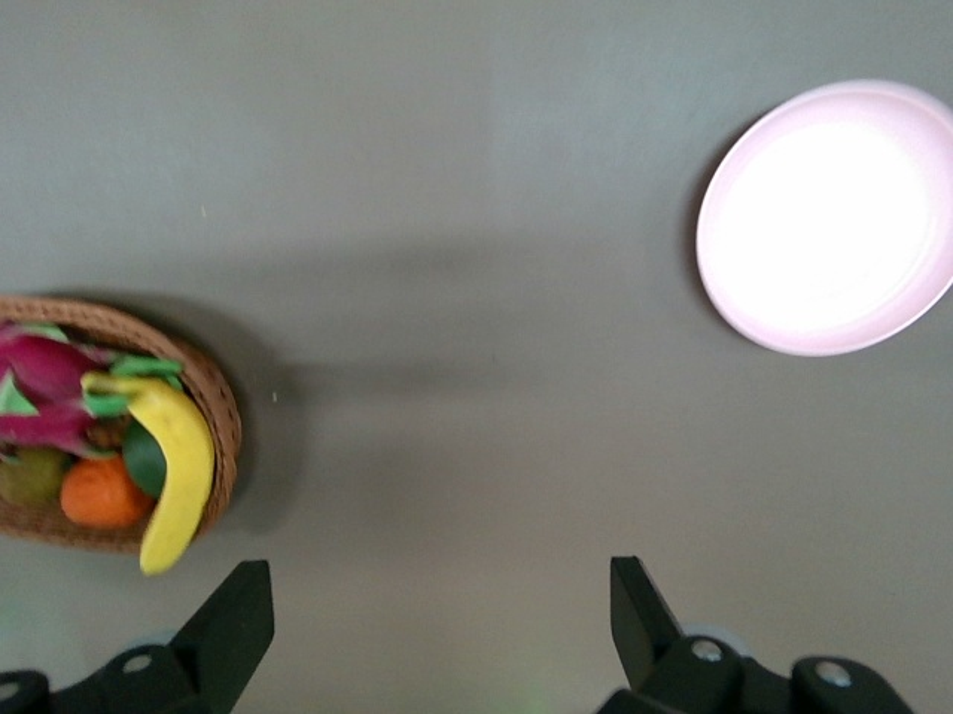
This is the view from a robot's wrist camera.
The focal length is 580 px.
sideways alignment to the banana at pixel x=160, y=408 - 0.235 m to the left
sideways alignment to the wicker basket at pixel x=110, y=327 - 0.290 m to the left
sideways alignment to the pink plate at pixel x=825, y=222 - 0.281 m to the right
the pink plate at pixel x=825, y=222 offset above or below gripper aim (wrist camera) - 0.133 m up
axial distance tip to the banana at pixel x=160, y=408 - 0.284 m
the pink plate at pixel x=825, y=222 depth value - 0.442 m
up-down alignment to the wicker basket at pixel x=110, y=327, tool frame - 0.050 m up
